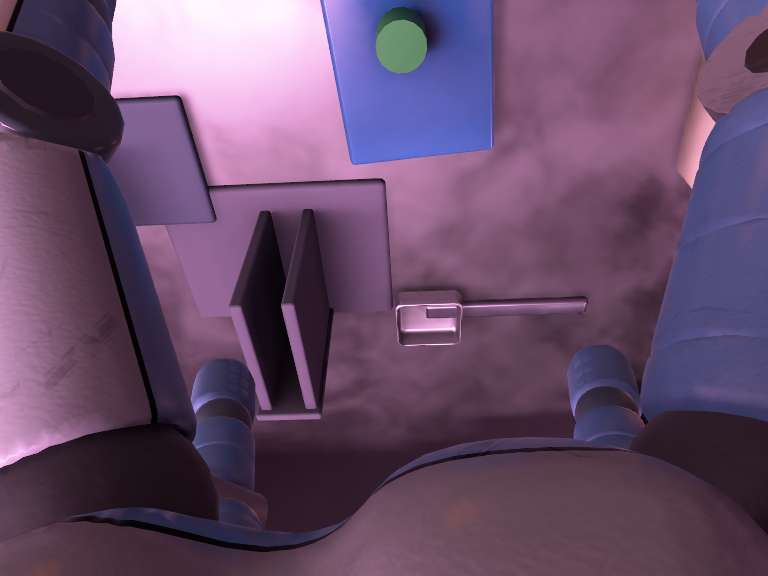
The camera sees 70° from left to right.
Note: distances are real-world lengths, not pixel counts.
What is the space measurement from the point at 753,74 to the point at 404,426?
517 mm

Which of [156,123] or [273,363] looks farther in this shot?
[273,363]

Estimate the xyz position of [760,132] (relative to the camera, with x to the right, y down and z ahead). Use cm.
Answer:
(4.2, -1.7, 6.2)

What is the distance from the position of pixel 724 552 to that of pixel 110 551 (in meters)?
0.041

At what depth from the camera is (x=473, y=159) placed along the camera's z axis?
1.190 ft

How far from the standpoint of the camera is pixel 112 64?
0.094 metres

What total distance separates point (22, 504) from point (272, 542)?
21 mm

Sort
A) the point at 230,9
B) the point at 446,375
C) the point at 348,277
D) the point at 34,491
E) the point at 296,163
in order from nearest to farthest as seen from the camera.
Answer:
the point at 34,491, the point at 230,9, the point at 296,163, the point at 348,277, the point at 446,375

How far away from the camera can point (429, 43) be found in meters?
0.298

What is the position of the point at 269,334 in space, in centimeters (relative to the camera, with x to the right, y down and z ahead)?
(-7.7, 3.1, 36.8)

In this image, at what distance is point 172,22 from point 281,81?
0.217 feet

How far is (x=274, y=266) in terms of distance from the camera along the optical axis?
38.9 centimetres

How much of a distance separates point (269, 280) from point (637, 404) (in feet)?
0.846

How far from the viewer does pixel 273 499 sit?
654 millimetres

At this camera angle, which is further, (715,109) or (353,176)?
(353,176)

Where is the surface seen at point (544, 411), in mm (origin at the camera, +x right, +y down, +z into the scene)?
(157, 121, 538)

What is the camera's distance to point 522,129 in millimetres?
349

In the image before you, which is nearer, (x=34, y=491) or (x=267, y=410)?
(x=34, y=491)

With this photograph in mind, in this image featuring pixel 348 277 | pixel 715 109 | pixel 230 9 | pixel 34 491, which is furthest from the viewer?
pixel 348 277

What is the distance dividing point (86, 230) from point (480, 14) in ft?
0.912

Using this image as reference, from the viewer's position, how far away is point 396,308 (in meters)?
0.421

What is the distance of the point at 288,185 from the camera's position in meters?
0.373

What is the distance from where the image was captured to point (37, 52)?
2.90 inches
